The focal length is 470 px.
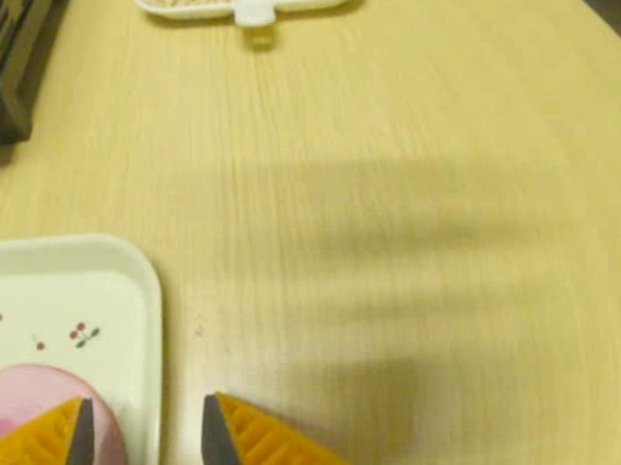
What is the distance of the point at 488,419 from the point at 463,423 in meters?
0.011

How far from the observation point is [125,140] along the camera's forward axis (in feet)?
0.674

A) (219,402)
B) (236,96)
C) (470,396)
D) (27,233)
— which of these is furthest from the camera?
(236,96)

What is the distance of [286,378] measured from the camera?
0.511ft

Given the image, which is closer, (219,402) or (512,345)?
(219,402)

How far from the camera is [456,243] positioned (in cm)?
18.3

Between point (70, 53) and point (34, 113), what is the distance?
0.062 meters

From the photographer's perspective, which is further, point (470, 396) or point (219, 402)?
point (470, 396)

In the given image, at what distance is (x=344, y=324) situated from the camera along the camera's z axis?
0.544ft

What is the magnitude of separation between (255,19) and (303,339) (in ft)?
0.619

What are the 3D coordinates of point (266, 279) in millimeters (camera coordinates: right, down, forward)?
(-17, 20, 174)

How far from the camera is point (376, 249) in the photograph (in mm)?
181

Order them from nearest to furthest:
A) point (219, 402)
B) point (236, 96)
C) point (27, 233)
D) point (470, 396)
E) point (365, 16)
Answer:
point (219, 402), point (470, 396), point (27, 233), point (236, 96), point (365, 16)

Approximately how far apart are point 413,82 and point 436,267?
11.3 centimetres

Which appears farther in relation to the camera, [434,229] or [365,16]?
[365,16]

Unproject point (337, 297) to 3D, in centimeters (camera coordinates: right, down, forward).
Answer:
(1.1, 2.7, 17.1)

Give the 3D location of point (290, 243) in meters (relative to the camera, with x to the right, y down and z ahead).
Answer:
(-0.008, 0.005, 0.181)

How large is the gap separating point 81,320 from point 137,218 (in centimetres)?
5.6

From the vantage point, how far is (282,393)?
6.01 inches

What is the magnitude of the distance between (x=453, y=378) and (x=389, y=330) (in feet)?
0.111

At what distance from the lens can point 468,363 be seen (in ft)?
0.524

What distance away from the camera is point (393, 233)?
0.184 m

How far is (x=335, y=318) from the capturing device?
0.547 ft
